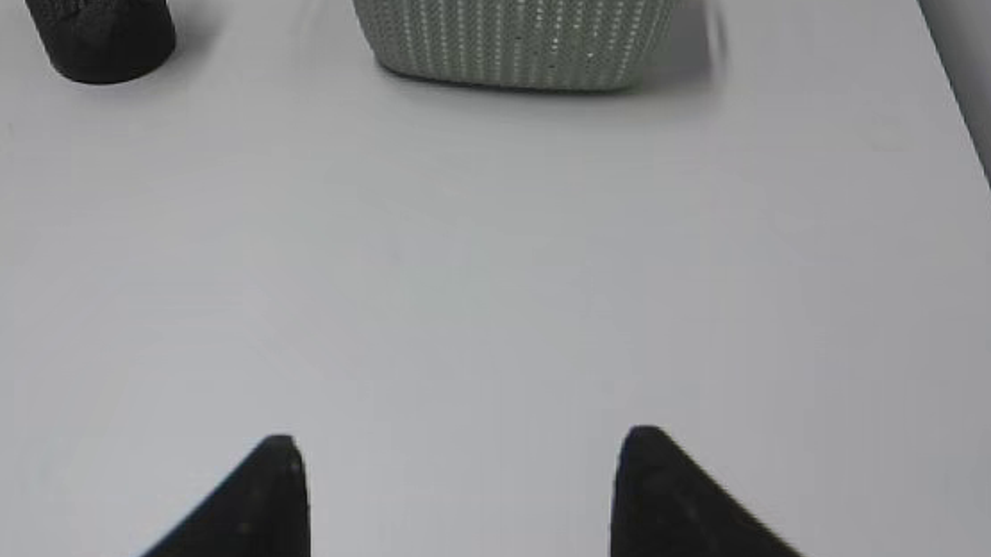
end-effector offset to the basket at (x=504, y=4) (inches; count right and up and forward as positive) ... (+1, +1, +16)
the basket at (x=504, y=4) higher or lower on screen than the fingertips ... higher
